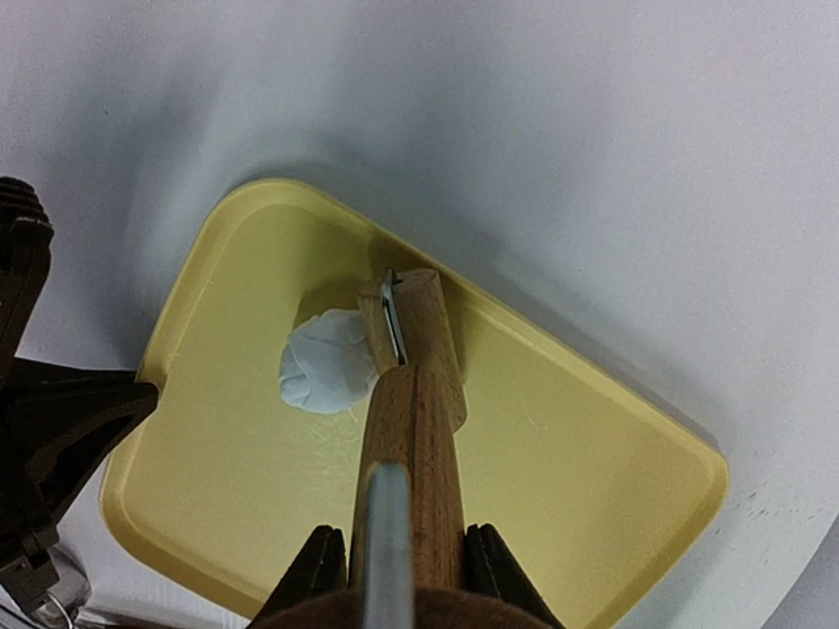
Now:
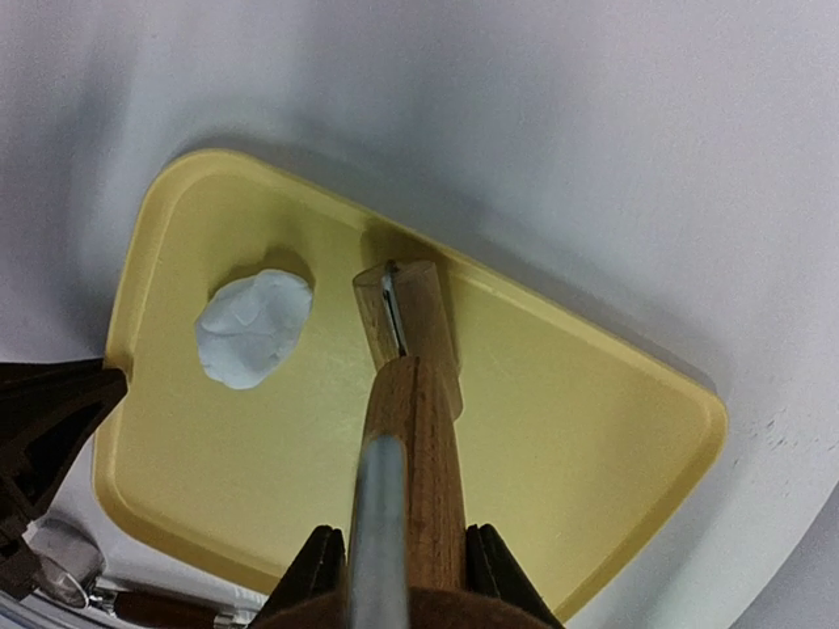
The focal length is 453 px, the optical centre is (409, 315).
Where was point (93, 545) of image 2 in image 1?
[81, 573]
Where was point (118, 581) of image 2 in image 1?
[100, 613]
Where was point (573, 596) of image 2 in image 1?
out of view
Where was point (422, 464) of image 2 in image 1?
on the gripper
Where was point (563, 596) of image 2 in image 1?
out of view
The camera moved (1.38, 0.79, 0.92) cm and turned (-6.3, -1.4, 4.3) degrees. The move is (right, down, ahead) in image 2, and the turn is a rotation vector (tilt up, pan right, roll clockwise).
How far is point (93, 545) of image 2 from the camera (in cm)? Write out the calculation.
Same point in image 1: (81, 573)
Lens distortion: too large to triangulate
Estimated depth ≈ 22.9 cm
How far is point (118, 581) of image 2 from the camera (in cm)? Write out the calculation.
Same point in image 1: (100, 613)
Lens distortion: too large to triangulate
Estimated depth ≈ 24.1 cm
